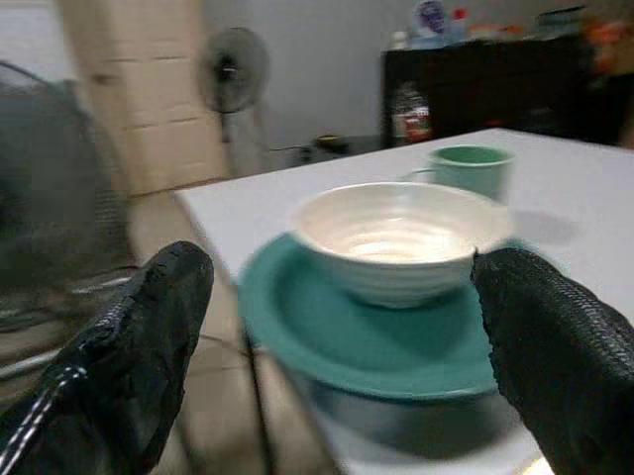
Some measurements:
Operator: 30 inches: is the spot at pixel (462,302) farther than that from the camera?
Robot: no
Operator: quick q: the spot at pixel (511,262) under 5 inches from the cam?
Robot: yes
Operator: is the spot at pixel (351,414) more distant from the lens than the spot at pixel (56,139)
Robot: no
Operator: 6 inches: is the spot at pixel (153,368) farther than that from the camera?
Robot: no
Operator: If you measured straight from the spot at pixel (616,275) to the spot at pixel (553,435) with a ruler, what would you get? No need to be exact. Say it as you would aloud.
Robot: fifteen inches
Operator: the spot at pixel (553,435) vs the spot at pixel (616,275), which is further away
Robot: the spot at pixel (616,275)
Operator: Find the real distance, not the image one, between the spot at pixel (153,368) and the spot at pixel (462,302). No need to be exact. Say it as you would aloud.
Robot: eleven inches
